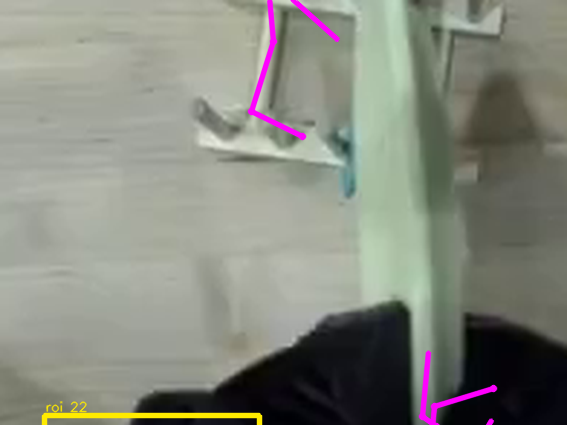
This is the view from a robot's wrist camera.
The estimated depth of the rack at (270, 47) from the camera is 19 inches.
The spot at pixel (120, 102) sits 20 inches from the camera.
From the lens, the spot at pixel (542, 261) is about 18 inches away.
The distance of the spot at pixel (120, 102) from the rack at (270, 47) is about 3 inches.
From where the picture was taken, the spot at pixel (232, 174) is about 19 inches away.
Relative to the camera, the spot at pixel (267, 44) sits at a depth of 19 inches.
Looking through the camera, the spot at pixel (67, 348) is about 20 inches away.
